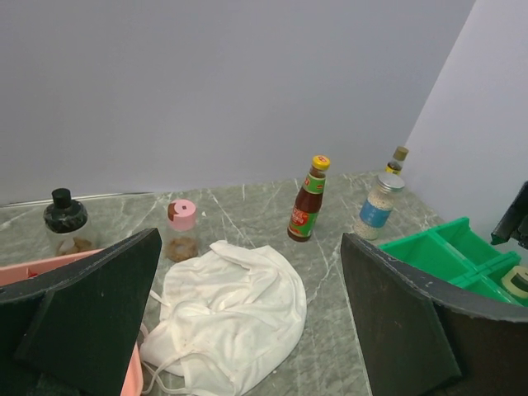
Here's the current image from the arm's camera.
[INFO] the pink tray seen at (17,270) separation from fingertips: 44.6 centimetres
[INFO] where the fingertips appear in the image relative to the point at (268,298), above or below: above
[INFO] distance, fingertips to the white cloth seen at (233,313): 38.2 centimetres
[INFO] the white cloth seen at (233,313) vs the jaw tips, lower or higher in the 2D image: lower
